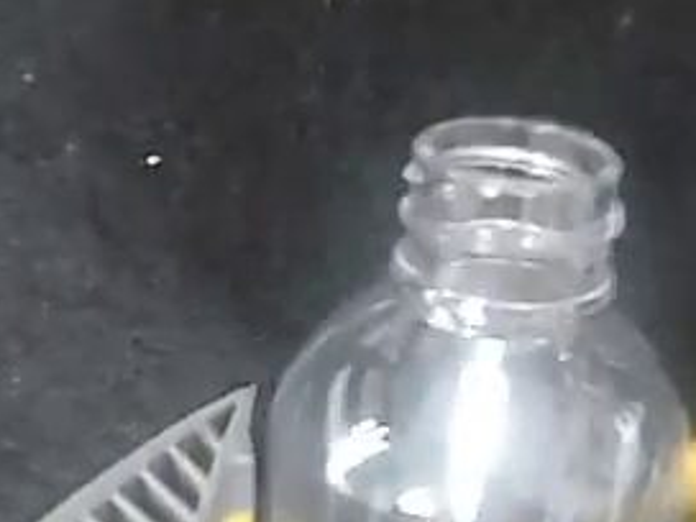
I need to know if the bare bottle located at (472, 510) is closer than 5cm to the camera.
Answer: no
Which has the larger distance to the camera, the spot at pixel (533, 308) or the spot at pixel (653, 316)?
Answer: the spot at pixel (653, 316)
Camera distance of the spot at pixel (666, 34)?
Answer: 12cm
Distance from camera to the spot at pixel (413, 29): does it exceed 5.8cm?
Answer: yes
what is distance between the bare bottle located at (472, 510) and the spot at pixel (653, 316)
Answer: 4cm
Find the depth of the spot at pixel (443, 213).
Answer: 11cm
